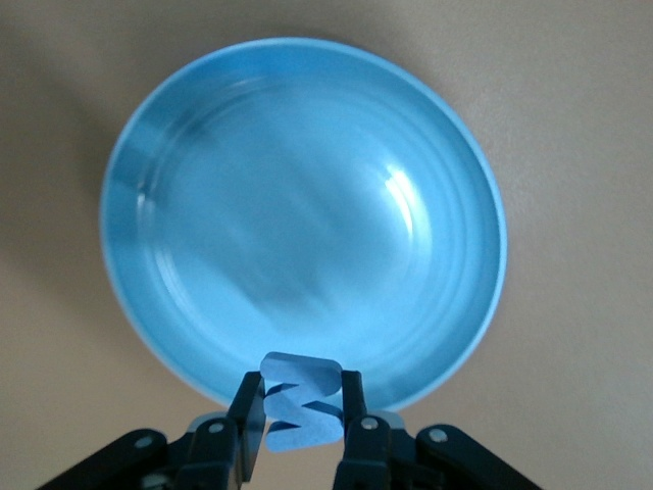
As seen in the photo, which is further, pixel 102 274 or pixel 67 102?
pixel 102 274

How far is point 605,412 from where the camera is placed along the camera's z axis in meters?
0.228

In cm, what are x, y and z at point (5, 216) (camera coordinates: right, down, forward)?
(-19.0, -1.7, 23.0)

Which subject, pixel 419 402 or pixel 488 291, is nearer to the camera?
pixel 488 291

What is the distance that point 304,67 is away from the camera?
17.0 cm

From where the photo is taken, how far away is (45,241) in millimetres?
233

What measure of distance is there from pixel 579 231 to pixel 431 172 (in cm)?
8.3

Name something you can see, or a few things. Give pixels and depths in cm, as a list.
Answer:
- round medium-blue plastic plate (304, 219): 20.3 cm

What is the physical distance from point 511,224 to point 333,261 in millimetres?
92

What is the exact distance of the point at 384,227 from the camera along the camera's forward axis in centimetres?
20.0

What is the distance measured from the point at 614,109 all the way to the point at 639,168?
31 millimetres

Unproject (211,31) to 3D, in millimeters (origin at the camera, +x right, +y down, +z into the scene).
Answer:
(-55, -101, 183)

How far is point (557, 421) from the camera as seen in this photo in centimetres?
23.4

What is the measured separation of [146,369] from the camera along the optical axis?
0.257m

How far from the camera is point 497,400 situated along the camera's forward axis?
23.4 cm

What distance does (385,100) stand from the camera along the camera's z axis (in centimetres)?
17.3

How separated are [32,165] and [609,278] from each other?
31.6cm

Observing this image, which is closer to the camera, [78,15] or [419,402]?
[78,15]
